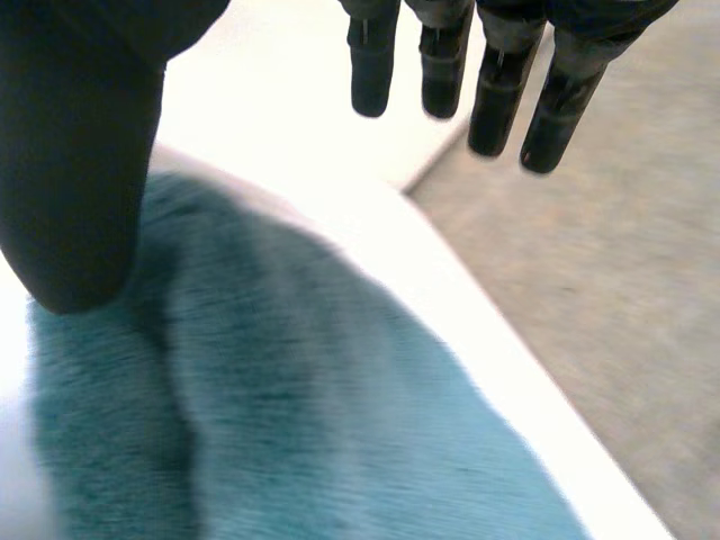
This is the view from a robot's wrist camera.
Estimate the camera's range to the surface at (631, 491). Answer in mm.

~503 mm.

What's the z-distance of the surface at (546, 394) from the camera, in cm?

~56 cm.

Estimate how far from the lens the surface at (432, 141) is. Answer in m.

~0.81 m.

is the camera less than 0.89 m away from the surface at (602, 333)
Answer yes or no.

Yes.

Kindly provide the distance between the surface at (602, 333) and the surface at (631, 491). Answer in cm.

~19 cm.

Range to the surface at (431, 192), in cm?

~85 cm.

